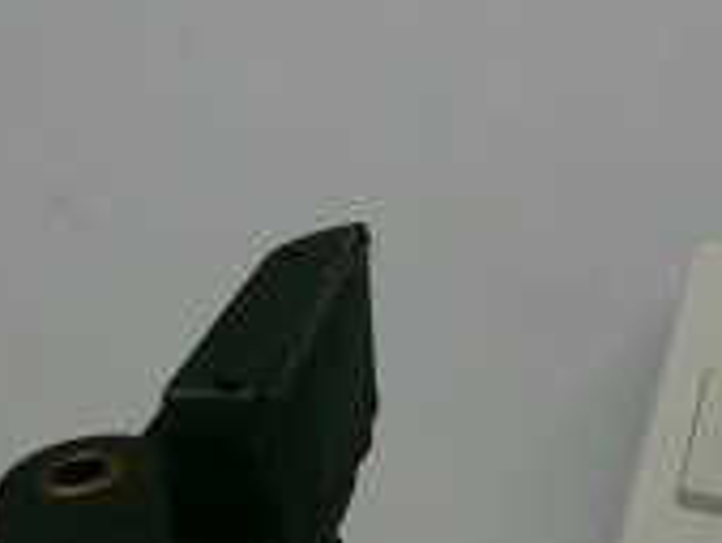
From the viewpoint of this photo, the spot at column 10, row 288 is 10.8 inches away.
Ranking the spot at column 326, row 378 and the spot at column 237, row 61 by depth, the farther comes out as the spot at column 237, row 61.
The distance between the camera and the spot at column 429, row 519 comes out to 7.7 inches.
The distance between the lens and the spot at column 566, row 185 is 9.7 inches.
Between the spot at column 527, row 301 and the spot at column 314, row 143, the one that lies farther from the camera is the spot at column 314, row 143.
